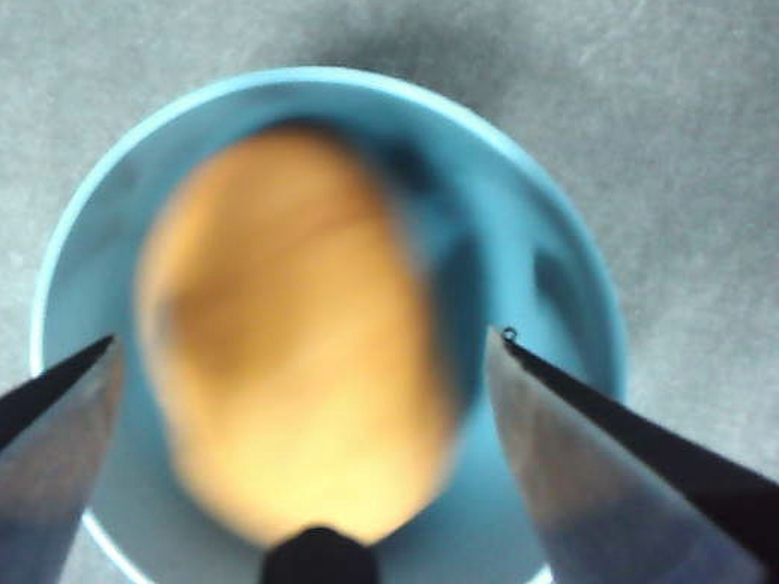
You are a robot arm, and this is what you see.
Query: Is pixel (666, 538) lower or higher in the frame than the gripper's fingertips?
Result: Lower.
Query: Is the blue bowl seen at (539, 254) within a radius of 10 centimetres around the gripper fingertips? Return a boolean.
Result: True
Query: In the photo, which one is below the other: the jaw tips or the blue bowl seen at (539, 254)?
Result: The jaw tips.
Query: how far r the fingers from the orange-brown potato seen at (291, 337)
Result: About 0.5 centimetres.
